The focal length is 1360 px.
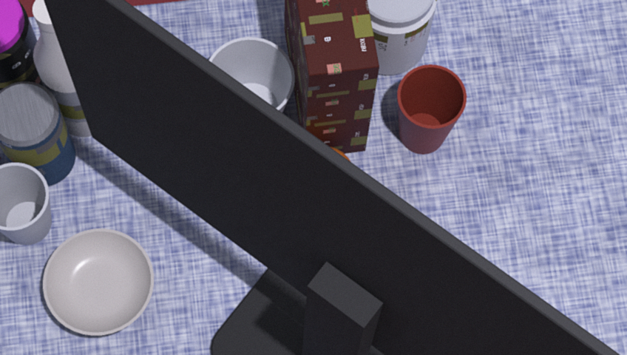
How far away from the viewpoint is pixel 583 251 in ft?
4.48

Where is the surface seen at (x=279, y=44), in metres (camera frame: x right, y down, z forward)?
(-0.036, -0.140, 1.436)

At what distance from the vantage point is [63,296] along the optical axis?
1330 mm

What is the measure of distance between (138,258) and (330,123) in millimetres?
231

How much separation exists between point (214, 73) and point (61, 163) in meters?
0.49

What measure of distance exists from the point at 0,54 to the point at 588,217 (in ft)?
1.98

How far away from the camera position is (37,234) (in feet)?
4.34

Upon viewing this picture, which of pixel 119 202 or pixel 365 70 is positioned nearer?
pixel 365 70

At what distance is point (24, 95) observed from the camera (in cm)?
127.8

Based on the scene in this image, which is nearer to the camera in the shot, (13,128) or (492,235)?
(13,128)

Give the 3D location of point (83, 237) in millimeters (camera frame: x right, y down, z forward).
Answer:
(-226, 59, 1337)

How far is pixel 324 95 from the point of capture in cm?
124.3

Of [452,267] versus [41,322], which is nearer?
[452,267]

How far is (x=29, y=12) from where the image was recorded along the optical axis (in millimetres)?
2457

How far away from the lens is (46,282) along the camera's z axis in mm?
1317

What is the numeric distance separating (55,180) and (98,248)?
0.08 m

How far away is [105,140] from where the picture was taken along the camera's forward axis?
1234 mm

